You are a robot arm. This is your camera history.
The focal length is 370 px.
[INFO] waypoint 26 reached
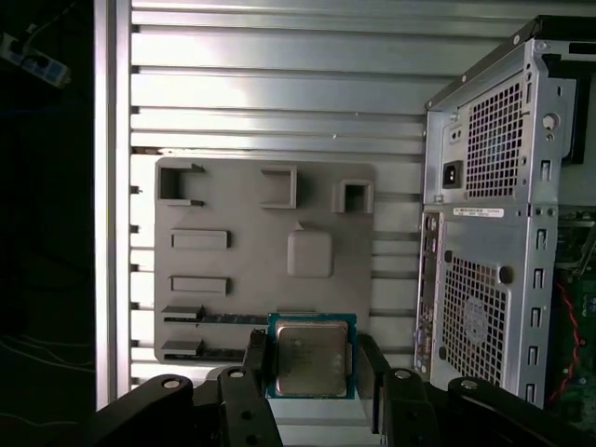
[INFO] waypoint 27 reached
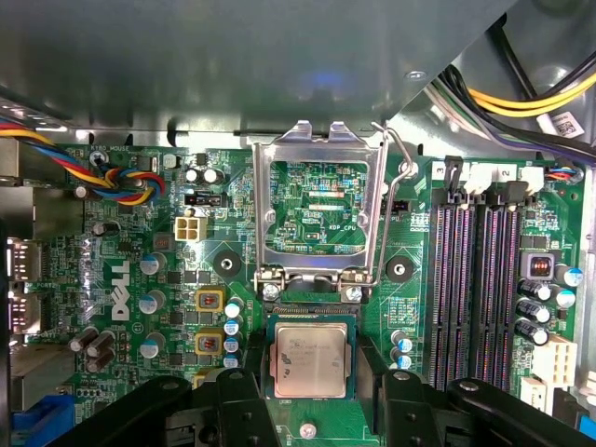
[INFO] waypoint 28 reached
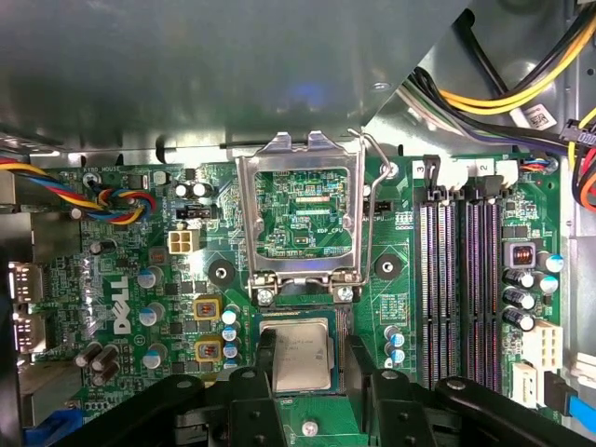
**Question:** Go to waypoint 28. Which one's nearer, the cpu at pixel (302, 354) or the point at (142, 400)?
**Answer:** point at (142, 400)

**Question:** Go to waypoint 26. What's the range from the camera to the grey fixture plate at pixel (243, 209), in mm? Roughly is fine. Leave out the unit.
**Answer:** 367

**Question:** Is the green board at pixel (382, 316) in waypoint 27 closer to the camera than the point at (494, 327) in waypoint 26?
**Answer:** Yes.

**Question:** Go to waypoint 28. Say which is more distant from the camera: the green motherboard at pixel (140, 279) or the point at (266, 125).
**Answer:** green motherboard at pixel (140, 279)

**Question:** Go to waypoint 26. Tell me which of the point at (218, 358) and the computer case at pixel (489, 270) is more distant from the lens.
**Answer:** point at (218, 358)

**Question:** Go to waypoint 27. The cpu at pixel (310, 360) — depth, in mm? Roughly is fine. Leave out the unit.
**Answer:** 152

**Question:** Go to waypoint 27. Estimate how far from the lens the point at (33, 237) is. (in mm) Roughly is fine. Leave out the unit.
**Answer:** 130

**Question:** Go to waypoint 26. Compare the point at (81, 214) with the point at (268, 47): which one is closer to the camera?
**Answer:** point at (268, 47)

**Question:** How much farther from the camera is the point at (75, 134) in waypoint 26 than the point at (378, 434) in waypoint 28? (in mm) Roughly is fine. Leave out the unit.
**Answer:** 1109

